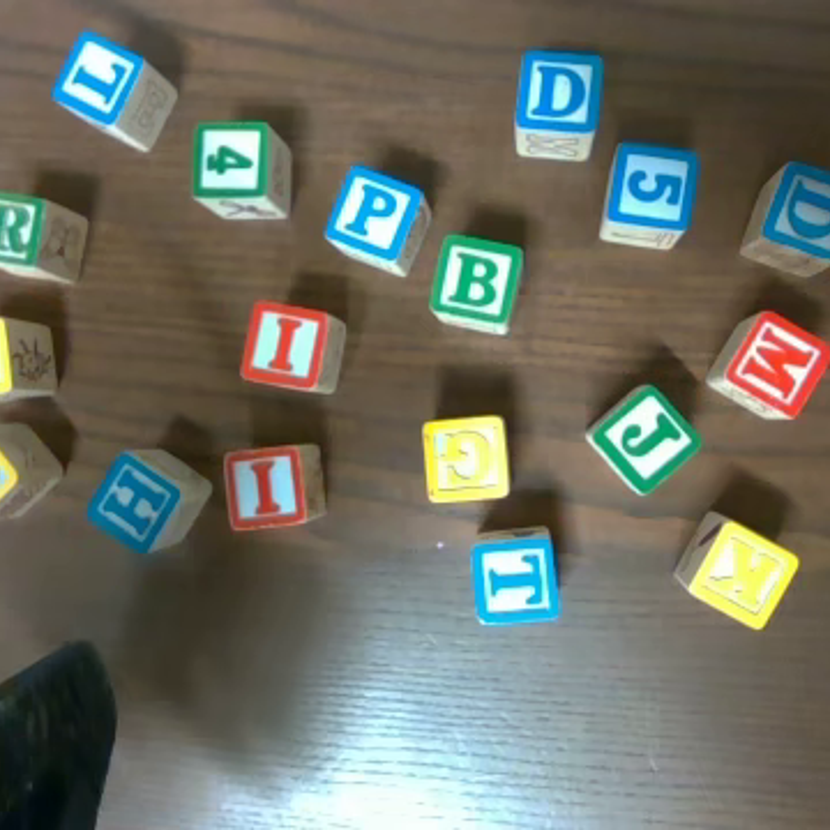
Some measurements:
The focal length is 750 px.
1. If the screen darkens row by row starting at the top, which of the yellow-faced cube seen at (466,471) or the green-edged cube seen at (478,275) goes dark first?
the green-edged cube
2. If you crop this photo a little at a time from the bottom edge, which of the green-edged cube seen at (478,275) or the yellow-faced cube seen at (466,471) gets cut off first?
the yellow-faced cube
